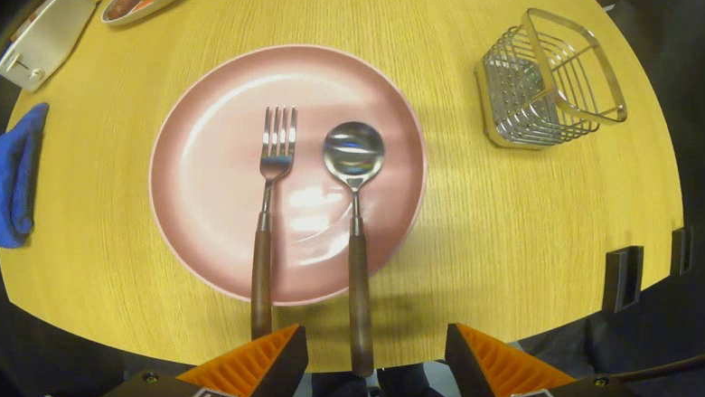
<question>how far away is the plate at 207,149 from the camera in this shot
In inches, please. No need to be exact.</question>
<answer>~8 inches</answer>
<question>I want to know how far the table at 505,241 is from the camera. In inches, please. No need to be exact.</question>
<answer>~8 inches</answer>
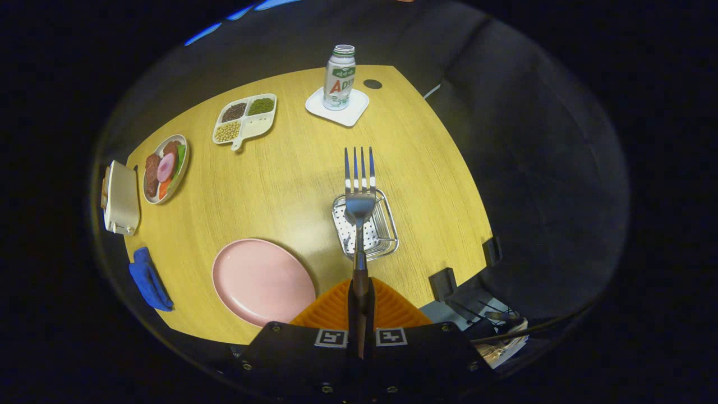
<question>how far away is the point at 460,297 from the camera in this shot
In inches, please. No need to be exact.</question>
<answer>~47 inches</answer>
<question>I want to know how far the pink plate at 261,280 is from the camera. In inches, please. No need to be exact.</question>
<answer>~10 inches</answer>
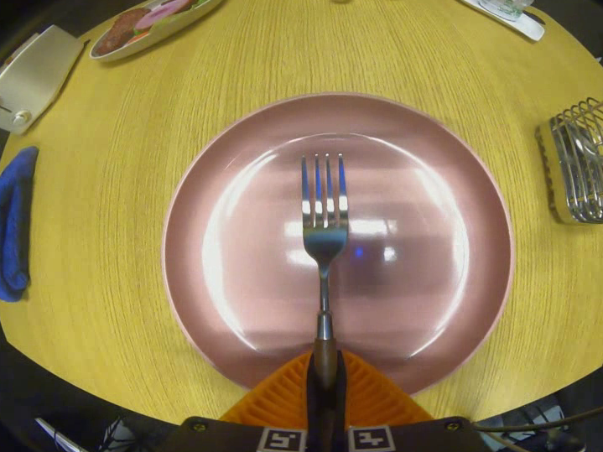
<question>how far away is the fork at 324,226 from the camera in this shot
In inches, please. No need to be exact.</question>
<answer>~6 inches</answer>
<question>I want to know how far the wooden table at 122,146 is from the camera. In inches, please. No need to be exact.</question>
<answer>~7 inches</answer>
